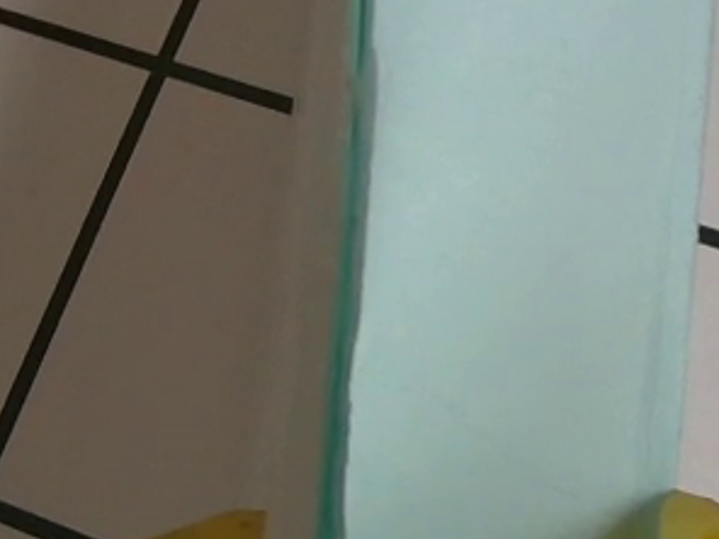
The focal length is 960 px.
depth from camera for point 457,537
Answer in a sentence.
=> That's 8.0 cm.
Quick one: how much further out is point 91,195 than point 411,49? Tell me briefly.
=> By about 12.7 cm.
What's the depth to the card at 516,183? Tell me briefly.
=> 8.5 cm.
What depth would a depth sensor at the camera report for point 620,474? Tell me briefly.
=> 8.4 cm from the camera.
